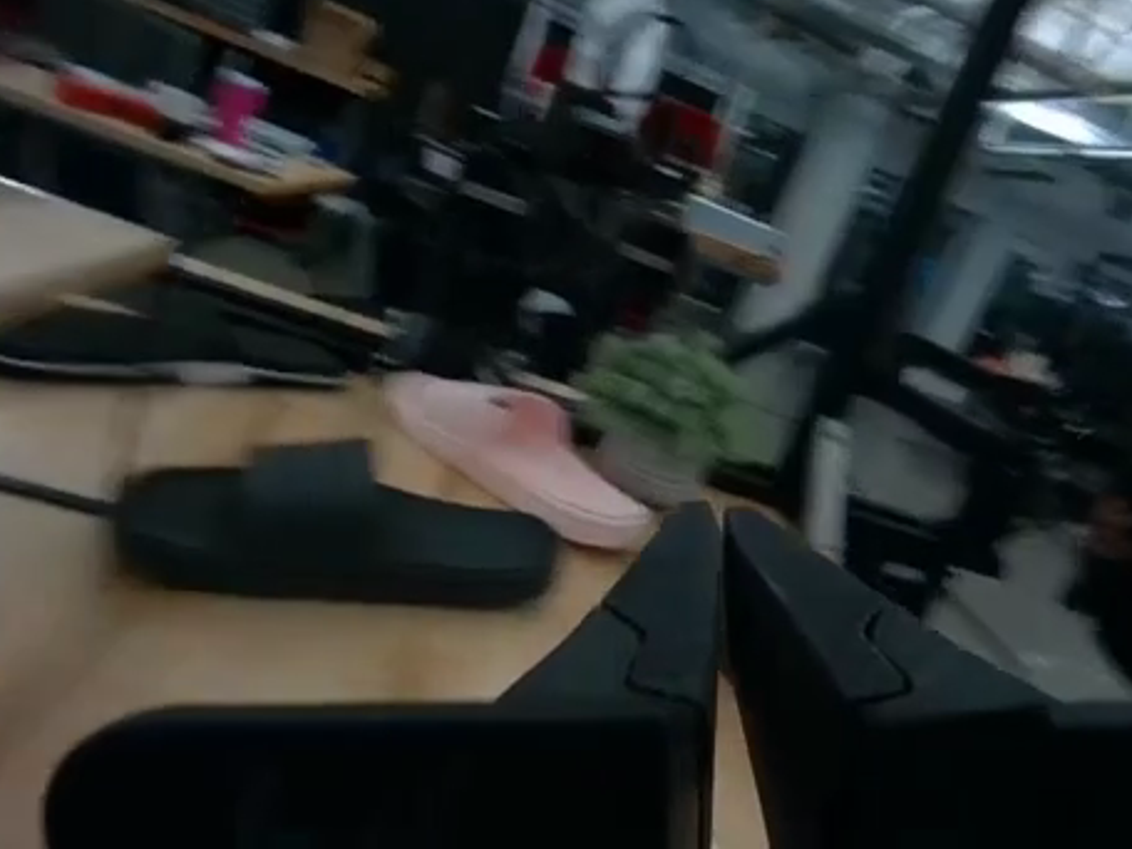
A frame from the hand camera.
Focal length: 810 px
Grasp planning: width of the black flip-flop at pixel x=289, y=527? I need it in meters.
0.08
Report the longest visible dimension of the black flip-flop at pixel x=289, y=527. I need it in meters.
0.24
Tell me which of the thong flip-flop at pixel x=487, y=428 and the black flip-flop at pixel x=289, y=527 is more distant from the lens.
thong flip-flop
